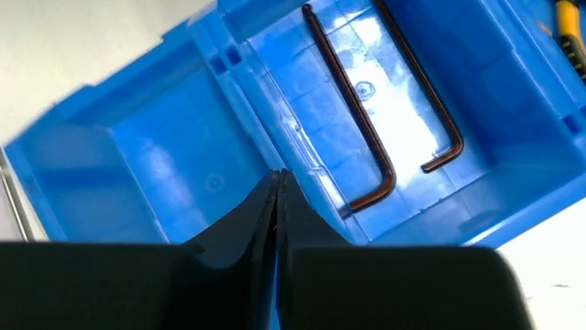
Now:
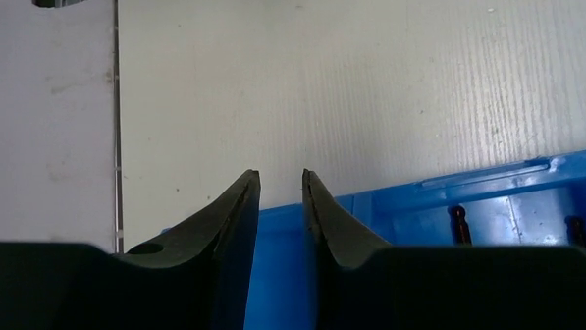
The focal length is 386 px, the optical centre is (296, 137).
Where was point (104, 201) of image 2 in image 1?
out of view
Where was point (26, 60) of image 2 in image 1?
out of view
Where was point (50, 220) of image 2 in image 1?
out of view
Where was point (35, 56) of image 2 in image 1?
out of view
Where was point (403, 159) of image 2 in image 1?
out of view
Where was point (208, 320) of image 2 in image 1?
on the gripper
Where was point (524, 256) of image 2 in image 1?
on the gripper
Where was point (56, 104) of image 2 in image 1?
out of view
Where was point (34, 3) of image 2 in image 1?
out of view
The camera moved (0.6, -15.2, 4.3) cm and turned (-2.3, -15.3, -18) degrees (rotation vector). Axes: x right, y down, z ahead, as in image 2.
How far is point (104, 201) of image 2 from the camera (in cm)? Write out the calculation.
In image 1: out of view, so can't triangulate
Depth ≈ 39.0 cm
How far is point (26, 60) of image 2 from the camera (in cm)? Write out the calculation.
In image 1: out of view, so can't triangulate
Depth ≈ 45.2 cm
